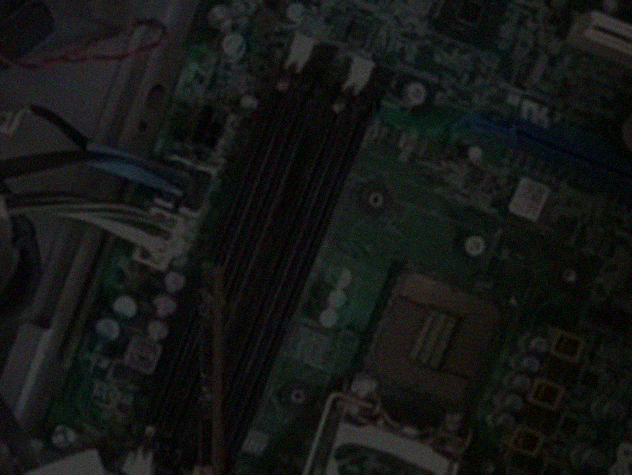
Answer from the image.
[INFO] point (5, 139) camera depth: 32.2cm
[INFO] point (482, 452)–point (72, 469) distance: 15.0cm
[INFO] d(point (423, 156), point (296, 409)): 10.0cm
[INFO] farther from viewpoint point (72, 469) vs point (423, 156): point (423, 156)
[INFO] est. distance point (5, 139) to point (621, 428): 24.7cm
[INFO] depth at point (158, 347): 32.1cm
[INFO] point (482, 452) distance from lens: 35.5cm
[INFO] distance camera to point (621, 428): 36.6cm
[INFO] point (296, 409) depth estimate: 34.0cm
